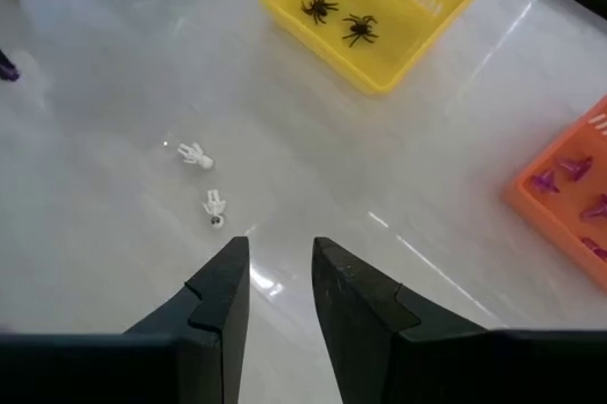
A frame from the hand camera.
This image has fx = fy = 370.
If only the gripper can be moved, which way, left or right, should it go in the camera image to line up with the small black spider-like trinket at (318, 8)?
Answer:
right
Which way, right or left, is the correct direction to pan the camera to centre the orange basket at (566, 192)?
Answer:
right
